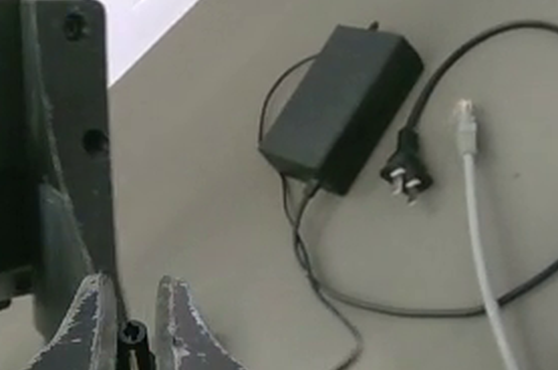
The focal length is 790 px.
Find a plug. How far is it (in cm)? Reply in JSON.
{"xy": [401, 171], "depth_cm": 46.4}
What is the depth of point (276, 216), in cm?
53.7
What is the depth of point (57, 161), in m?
0.208
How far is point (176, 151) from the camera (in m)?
0.643
